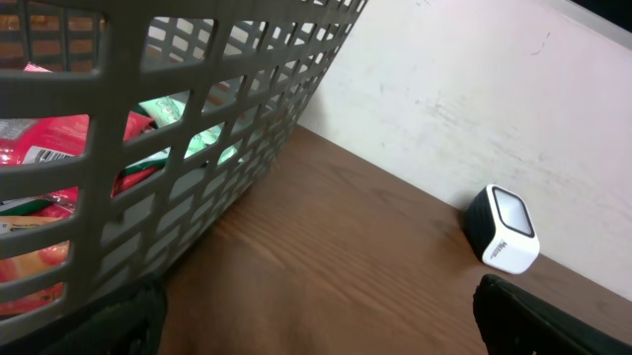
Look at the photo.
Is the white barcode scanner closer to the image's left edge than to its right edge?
no
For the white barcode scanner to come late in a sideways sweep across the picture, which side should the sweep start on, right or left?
left
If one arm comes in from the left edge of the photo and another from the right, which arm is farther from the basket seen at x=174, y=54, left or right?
right
